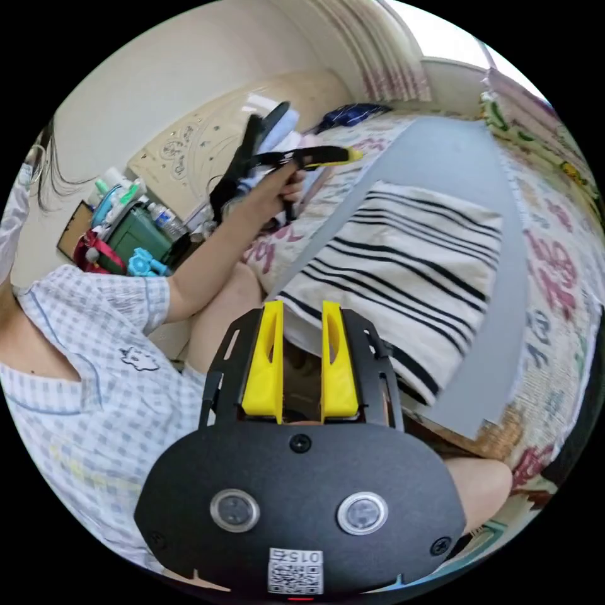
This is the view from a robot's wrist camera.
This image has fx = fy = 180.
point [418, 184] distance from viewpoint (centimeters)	55.1
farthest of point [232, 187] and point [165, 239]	point [165, 239]
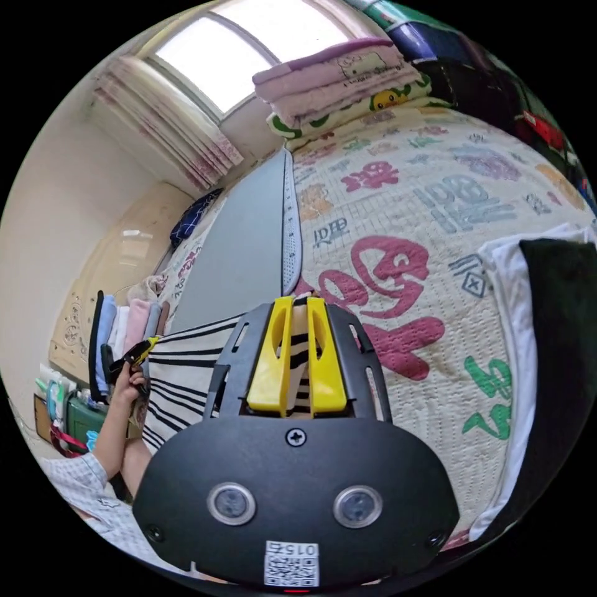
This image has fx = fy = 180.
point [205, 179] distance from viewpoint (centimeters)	209.3
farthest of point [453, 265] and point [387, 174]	point [387, 174]
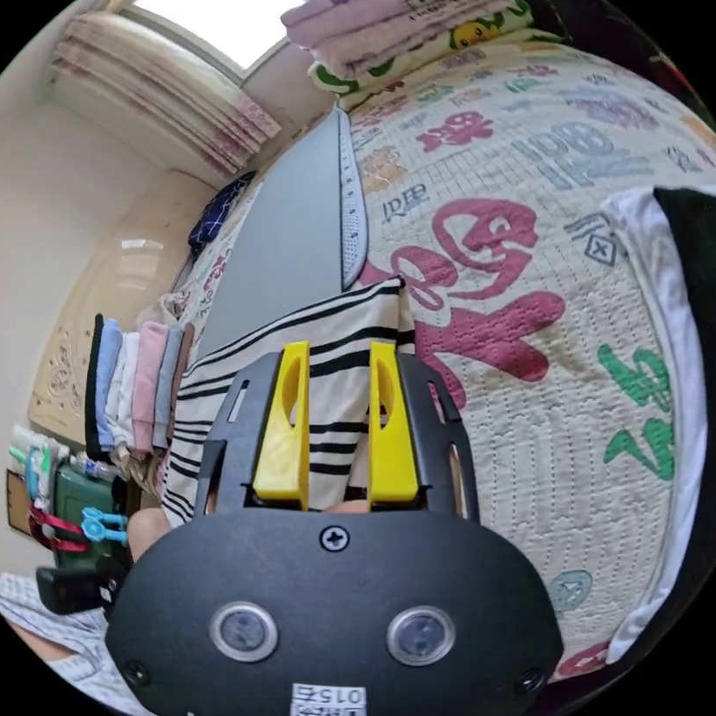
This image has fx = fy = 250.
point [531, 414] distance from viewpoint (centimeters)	25.4
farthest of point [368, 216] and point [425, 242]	point [368, 216]
